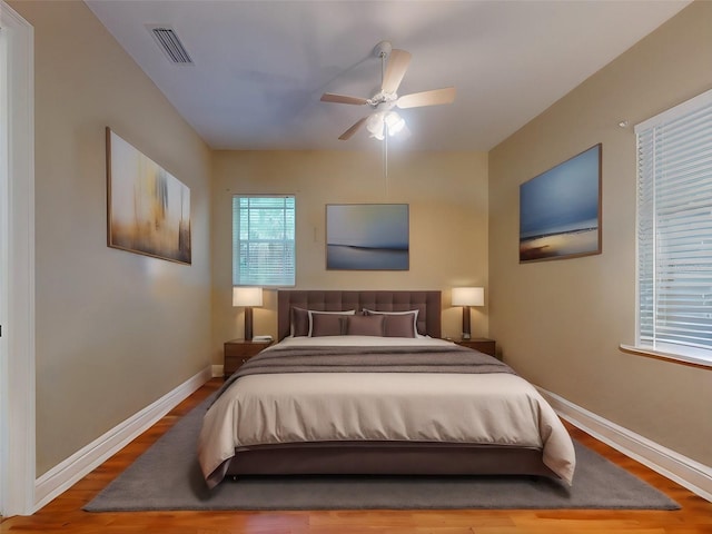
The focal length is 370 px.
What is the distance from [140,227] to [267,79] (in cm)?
164

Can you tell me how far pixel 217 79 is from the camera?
10.5 feet

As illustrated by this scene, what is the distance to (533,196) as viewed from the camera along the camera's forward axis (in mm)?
4012

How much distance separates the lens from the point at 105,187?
8.54 ft

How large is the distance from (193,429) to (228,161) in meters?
3.40

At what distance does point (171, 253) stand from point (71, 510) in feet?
7.26

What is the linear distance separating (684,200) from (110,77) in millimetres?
4007

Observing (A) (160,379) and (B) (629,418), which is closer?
(B) (629,418)

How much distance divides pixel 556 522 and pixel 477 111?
351 cm

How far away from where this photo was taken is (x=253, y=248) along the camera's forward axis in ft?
16.5

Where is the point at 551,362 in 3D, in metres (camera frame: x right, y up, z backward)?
(1.94, -0.95, -3.70)

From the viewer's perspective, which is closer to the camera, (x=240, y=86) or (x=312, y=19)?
(x=312, y=19)

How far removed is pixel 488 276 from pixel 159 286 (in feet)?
13.0

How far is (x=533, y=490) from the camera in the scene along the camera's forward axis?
7.16 ft

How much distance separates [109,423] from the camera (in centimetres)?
264

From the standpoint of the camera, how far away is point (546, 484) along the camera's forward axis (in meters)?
2.24

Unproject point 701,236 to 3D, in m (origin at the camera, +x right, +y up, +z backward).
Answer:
(2.12, 0.19, -2.28)

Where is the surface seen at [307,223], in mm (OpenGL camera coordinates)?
(-652, 592, -5012)

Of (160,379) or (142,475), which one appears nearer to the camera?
(142,475)

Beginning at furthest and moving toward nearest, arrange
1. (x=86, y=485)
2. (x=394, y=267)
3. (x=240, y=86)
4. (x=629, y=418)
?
(x=394, y=267)
(x=240, y=86)
(x=629, y=418)
(x=86, y=485)

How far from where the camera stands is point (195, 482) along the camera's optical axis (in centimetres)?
227

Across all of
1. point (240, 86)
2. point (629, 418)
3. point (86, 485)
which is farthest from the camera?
point (240, 86)

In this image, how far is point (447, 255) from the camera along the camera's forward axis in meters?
5.07
